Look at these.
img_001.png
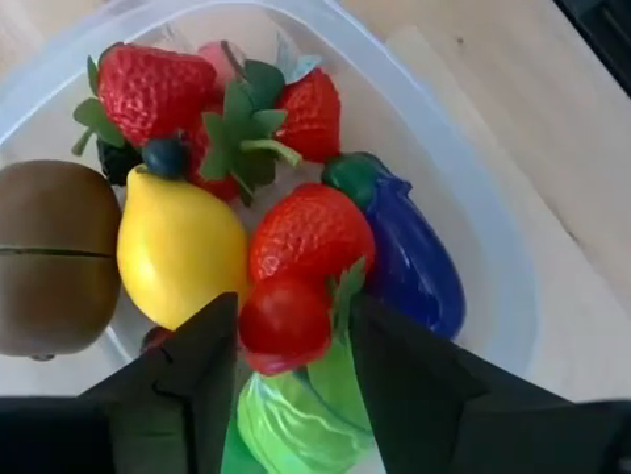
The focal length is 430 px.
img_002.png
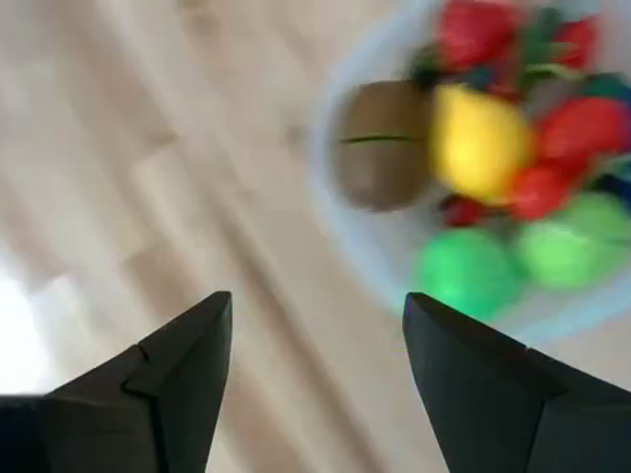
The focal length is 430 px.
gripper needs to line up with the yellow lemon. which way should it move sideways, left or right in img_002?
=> right
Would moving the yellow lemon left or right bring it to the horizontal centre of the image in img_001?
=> right
